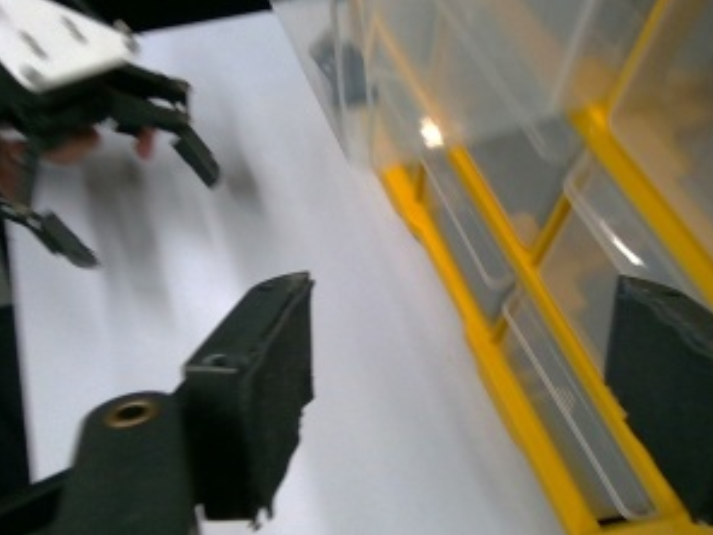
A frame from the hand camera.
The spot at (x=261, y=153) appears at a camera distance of 17.8 in.
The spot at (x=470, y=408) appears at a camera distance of 13.3 in.
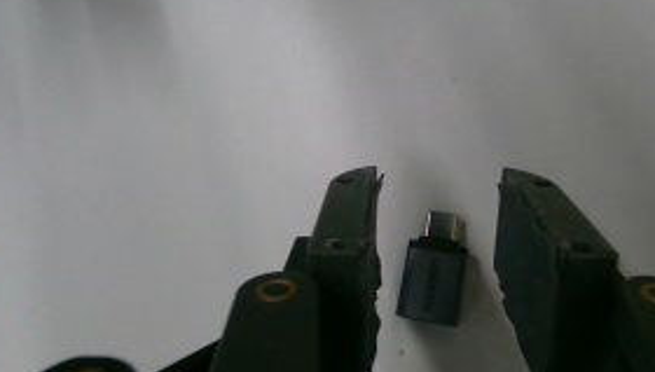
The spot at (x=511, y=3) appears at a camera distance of 5.7 in.
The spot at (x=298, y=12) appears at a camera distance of 6.2 in.
